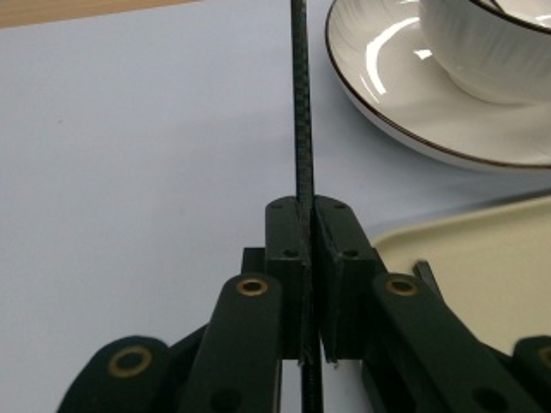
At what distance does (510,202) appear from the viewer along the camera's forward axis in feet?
0.628

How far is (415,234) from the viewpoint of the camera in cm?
17.3

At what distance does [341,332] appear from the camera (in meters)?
0.075

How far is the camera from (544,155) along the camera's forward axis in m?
0.192

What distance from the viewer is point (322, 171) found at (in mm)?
204

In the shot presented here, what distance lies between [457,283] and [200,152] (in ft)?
0.481

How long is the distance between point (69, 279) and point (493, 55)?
0.721ft

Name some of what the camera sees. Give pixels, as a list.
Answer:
- chopstick [300,104]

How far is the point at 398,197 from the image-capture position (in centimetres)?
19.5

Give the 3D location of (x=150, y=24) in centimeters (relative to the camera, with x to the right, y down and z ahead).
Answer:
(-9.3, -13.5, 27.3)

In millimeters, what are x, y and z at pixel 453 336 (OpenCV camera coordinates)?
(26, 19, 56)

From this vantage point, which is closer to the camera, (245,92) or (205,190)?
(205,190)

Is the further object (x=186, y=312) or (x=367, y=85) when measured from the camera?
(x=367, y=85)

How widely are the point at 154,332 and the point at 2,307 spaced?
74mm

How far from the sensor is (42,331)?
163 mm

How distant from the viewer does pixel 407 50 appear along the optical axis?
0.240 metres

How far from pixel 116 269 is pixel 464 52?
0.638ft

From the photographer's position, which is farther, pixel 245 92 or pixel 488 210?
pixel 245 92
